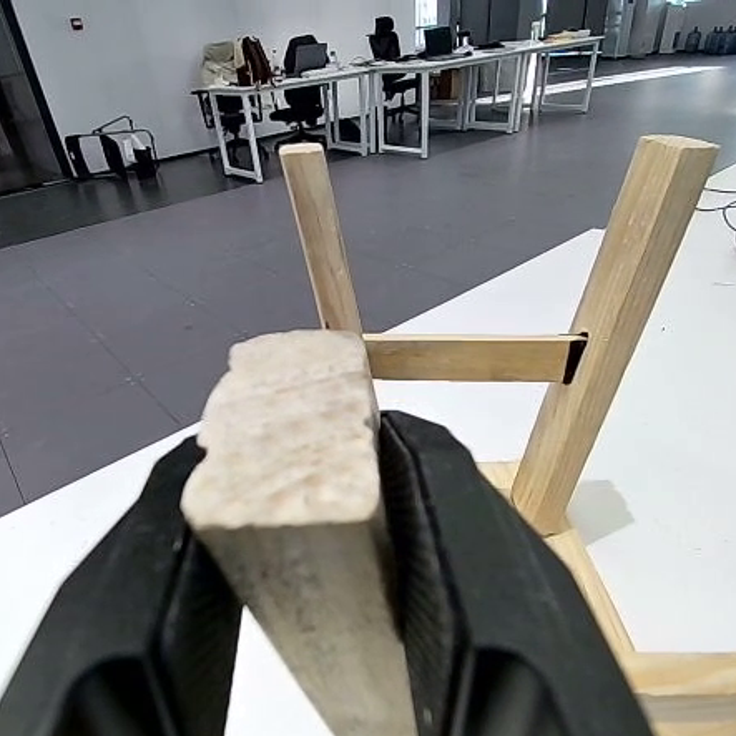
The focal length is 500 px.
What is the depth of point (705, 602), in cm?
27.4
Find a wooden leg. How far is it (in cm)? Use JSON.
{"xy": [672, 165], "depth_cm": 17.9}
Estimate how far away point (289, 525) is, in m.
0.06
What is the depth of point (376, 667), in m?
0.09
